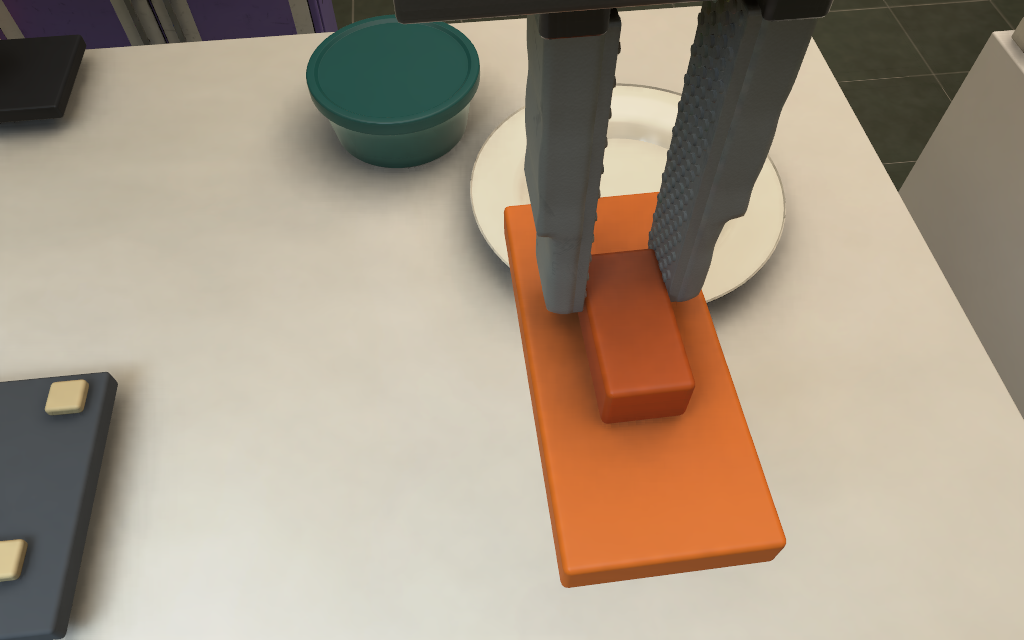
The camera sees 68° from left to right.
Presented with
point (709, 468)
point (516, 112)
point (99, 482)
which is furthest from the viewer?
point (516, 112)

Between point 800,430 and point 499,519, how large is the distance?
0.15m

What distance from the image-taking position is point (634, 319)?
8.56 inches

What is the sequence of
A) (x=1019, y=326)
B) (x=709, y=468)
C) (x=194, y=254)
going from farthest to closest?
(x=1019, y=326) → (x=194, y=254) → (x=709, y=468)

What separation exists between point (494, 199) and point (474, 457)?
0.15 meters

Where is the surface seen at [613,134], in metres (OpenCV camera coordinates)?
(0.064, -0.117, 0.477)

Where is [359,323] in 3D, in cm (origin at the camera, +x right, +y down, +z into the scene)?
(-8.1, 0.2, 40.5)

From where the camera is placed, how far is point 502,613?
0.32m

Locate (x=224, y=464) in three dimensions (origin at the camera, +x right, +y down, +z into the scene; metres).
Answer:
(-0.136, 0.068, 0.359)

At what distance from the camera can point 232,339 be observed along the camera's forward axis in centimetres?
40.0

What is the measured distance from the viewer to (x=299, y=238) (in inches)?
17.28

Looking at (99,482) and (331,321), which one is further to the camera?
(331,321)

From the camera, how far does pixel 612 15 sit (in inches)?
5.84

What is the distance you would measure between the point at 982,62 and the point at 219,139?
61.8 cm

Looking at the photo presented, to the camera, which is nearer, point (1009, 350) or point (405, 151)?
point (405, 151)

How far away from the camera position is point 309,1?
3.888 ft

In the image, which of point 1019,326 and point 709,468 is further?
point 1019,326

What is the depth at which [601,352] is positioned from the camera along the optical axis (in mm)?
211

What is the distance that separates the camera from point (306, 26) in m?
1.22

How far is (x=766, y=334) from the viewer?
40.0 cm

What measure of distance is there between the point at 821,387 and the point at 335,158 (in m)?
0.31

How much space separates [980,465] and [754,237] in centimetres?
15.5

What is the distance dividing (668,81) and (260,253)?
0.959ft
